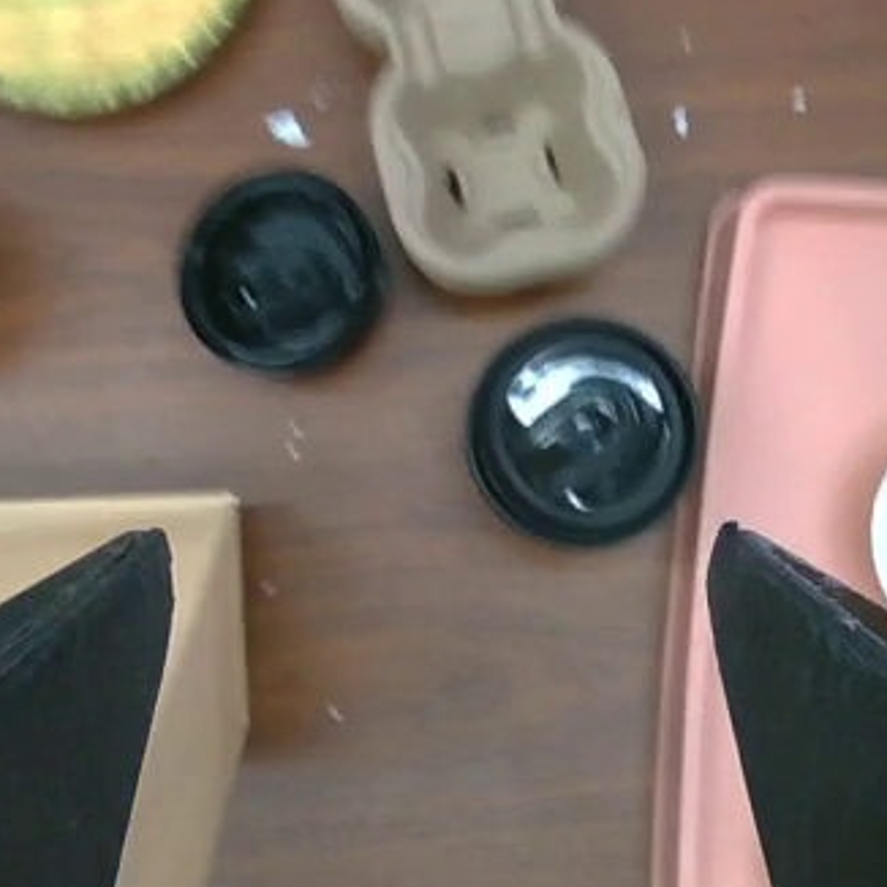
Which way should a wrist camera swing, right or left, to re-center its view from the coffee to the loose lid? left
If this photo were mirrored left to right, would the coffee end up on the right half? no
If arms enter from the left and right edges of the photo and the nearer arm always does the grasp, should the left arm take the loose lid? yes
